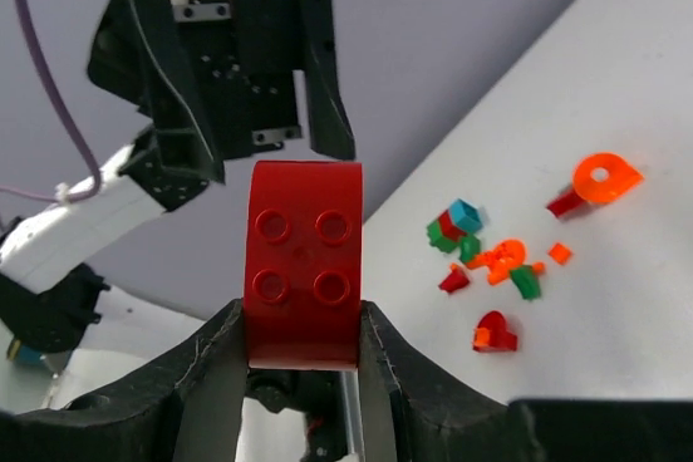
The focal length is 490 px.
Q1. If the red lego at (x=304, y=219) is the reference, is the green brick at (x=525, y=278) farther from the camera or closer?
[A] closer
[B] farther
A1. [B] farther

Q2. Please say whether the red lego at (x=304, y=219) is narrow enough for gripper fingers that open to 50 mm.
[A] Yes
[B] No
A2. [A] Yes

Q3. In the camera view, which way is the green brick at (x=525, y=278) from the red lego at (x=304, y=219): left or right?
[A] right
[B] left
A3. [A] right

